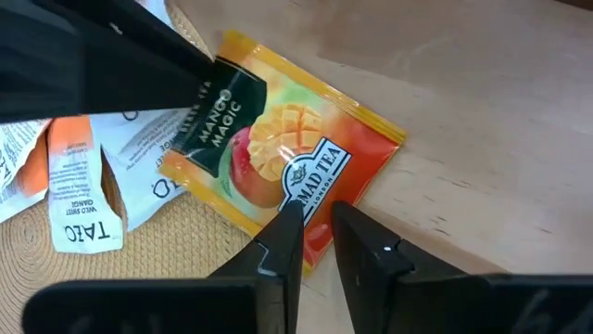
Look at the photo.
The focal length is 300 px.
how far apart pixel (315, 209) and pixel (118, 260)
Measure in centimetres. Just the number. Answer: 11.4
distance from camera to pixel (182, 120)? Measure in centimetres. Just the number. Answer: 12.9
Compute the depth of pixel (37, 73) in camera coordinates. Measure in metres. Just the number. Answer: 0.087
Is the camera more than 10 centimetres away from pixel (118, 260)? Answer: Yes
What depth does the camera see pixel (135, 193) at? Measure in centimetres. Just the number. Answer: 14.7
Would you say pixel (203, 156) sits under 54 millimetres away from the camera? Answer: No
